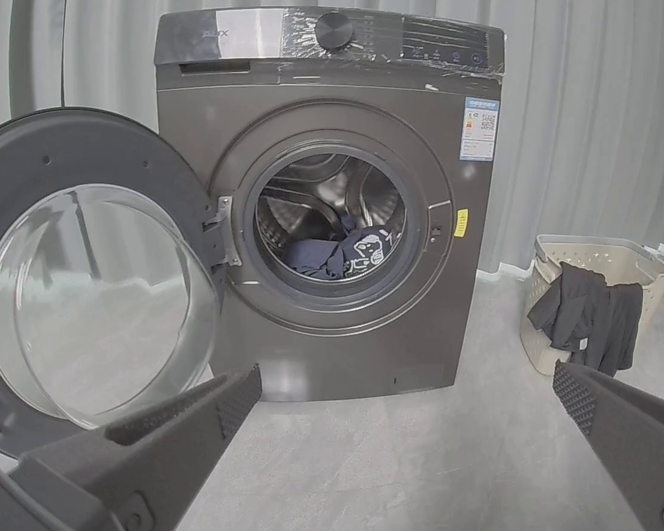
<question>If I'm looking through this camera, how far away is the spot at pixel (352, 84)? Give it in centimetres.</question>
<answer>Maybe 43.0 cm.</answer>
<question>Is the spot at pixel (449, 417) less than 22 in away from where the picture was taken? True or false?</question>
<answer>false</answer>
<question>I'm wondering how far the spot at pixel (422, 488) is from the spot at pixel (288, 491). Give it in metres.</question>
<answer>About 0.268 m, straight-line.</answer>
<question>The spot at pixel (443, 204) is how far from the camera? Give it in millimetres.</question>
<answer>That's 533 mm.</answer>
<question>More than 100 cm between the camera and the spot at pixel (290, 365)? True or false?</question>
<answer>false</answer>
